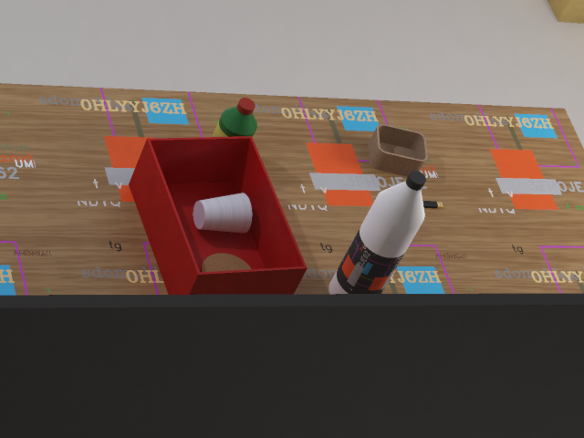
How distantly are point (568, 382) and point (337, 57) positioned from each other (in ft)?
6.663

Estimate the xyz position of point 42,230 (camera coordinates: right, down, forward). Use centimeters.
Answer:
(-42.1, 1.9, 317.8)

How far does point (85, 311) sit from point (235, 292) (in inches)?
32.08

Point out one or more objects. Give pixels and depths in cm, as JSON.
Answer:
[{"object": "cup", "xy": [224, 213], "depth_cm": 325.9}, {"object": "bottle", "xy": [381, 239], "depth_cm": 315.6}]

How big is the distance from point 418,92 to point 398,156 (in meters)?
1.208

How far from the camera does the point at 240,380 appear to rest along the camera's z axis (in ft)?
8.395

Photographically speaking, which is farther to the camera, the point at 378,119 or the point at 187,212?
the point at 378,119

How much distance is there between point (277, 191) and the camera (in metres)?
3.429

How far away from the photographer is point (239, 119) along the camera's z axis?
10.949 feet

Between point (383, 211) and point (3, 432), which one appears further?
point (383, 211)

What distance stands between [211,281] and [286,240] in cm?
18.2

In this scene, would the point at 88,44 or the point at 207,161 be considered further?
the point at 88,44

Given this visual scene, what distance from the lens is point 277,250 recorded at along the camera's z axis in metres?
3.240

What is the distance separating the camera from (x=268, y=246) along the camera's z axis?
10.731ft

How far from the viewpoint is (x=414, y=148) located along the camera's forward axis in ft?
11.864

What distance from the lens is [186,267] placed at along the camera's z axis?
310.4cm

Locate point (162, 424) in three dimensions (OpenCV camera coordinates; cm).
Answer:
(-17.8, 28.3, 259.3)

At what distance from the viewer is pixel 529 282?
3491mm
